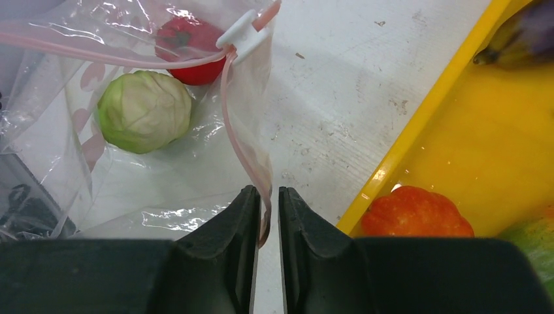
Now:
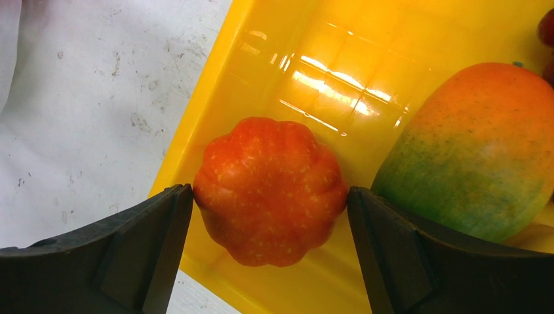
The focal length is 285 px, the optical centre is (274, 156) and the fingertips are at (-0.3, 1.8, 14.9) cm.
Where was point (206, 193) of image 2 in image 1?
[391, 232]
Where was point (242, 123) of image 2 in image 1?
[409, 189]
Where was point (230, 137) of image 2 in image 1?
[403, 197]
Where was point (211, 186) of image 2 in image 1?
[395, 227]
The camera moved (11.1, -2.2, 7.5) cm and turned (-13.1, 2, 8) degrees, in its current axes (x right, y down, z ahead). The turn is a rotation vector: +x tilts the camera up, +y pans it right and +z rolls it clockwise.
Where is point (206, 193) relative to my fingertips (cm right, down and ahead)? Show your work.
In image 1: (391, 232)
Lens distortion: small
With the camera's turn undone = (391, 232) rotated by (13.1, -2, -8) degrees = (381, 149)
Parallax in x = 381 − 206 = 175 px
Pixels from centre = 381 − 274 = 107 px
Depth = (focal length × move right − pixels from centre × move ahead) ÷ parallax = (285 × 11.1 − 107 × 7.5) ÷ 175 = (3163.5 − 802.5) ÷ 175 = 2361 ÷ 175 = 13.5 cm
Right of the camera = (x − centre x) × depth ÷ focal length = (206 − 274) × 13.5 ÷ 285 = -3.2 cm
Down from the camera = (y − centre y) × depth ÷ focal length = (193 − 156) × 13.5 ÷ 285 = 1.8 cm
From the fingertips = (right, down, depth) − fingertips = (-3.2, 1.8, 13.5) − (-0.3, 1.8, 14.9) = (-2.9, 0.0, -1.4) cm
Between the fingers? maybe
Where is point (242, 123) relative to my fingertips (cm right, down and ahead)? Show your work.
In image 1: (409, 189)
Lens distortion: small
With the camera's turn undone = (409, 189) rotated by (13.1, -2, -8) degrees = (397, 105)
Parallax in x = 397 − 242 = 155 px
Pixels from centre = 397 − 274 = 123 px
Depth = (focal length × move right − pixels from centre × move ahead) ÷ parallax = (285 × 11.1 − 123 × 7.5) ÷ 155 = (3163.5 − 922.5) ÷ 155 = 2241 ÷ 155 = 14.5 cm
Right of the camera = (x − centre x) × depth ÷ focal length = (242 − 274) × 14.5 ÷ 285 = -1.6 cm
Down from the camera = (y − centre y) × depth ÷ focal length = (123 − 156) × 14.5 ÷ 285 = -1.7 cm
From the fingertips = (right, down, depth) − fingertips = (-1.6, -1.7, 14.5) − (-0.3, 1.8, 14.9) = (-1.3, -3.5, -0.4) cm
Between the fingers? no
